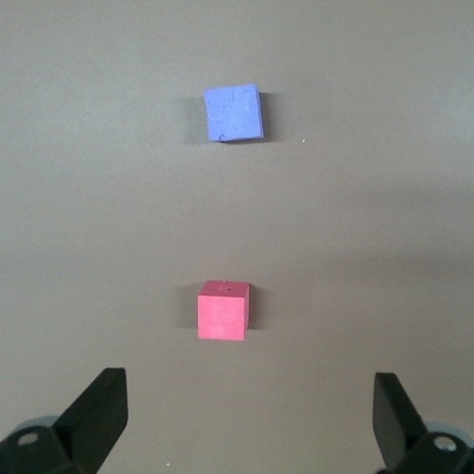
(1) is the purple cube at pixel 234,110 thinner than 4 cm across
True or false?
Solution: false
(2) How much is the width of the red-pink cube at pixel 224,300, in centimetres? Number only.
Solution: 6.4
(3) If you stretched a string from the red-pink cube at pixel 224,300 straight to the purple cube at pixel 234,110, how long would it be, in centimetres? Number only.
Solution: 23.1
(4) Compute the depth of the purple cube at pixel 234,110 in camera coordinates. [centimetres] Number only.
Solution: 48.4
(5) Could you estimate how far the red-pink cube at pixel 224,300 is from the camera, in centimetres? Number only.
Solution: 53.1
